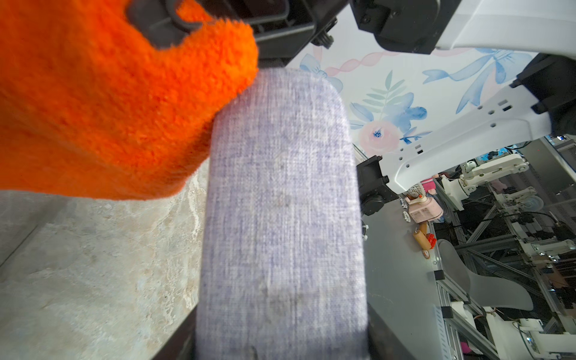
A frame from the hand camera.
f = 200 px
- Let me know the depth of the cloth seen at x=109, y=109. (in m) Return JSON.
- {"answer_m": 0.058}
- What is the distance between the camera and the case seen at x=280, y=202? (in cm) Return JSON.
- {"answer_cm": 6.8}
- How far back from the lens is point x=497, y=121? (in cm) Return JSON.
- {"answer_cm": 28.3}
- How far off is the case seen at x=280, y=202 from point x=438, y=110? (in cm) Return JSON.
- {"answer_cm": 70.2}
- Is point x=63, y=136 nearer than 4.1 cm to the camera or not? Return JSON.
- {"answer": false}
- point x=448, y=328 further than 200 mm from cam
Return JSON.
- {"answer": true}
